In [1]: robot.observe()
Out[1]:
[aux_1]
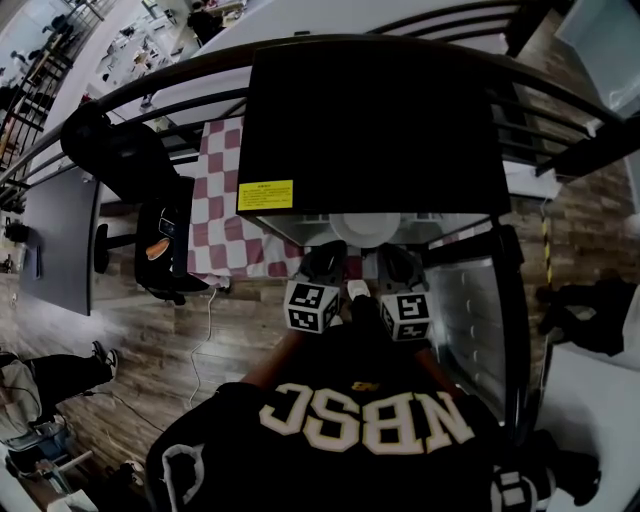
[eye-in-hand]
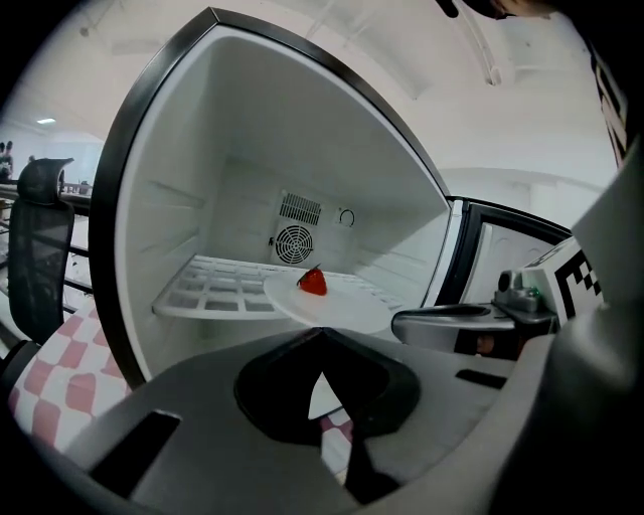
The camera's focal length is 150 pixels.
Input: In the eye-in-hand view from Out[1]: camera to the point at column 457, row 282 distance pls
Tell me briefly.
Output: Its depth is about 20.3cm.
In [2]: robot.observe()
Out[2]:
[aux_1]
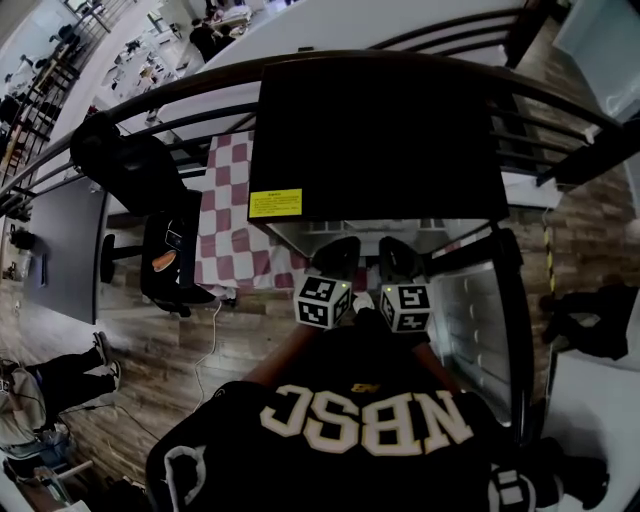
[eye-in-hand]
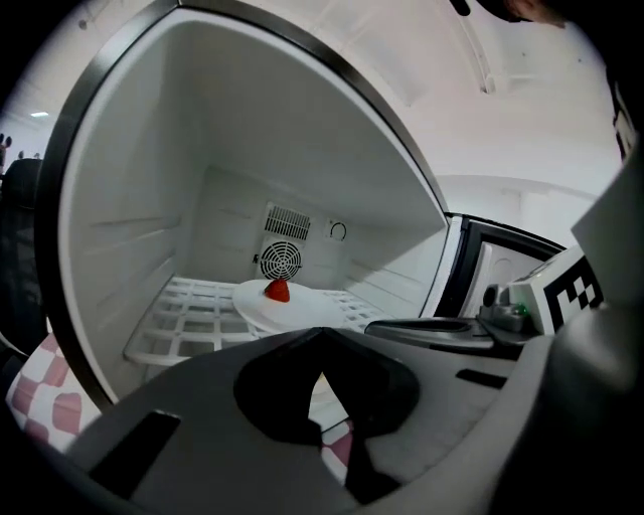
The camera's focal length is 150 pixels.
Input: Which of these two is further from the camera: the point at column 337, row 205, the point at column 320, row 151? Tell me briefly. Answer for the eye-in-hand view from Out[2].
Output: I think the point at column 337, row 205.
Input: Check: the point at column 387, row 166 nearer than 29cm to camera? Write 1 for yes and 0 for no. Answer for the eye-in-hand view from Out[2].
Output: 1
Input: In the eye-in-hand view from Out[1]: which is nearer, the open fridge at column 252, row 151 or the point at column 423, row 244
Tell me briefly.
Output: The open fridge at column 252, row 151.
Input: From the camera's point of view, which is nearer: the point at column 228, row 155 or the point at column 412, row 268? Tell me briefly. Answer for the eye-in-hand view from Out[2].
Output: The point at column 228, row 155 is closer to the camera.
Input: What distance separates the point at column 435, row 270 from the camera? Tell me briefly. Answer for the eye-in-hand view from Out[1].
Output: Maybe 24.0cm.
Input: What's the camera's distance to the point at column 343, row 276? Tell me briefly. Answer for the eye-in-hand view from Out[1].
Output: 35.3cm, roughly.
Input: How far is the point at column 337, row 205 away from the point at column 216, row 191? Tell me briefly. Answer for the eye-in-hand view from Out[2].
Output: Roughly 20.5cm.
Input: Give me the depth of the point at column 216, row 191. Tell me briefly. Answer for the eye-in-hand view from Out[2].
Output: It's about 19.5cm away.
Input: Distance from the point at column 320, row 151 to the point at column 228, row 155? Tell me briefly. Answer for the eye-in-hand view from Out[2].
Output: Roughly 11.9cm in a straight line.
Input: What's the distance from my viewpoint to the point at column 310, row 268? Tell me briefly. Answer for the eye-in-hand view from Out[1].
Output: Approximately 34.6cm.
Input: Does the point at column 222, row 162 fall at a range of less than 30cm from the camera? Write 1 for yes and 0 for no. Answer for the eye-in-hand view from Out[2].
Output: 1
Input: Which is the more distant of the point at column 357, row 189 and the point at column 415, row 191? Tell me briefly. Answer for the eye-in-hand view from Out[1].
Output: Probably the point at column 357, row 189.
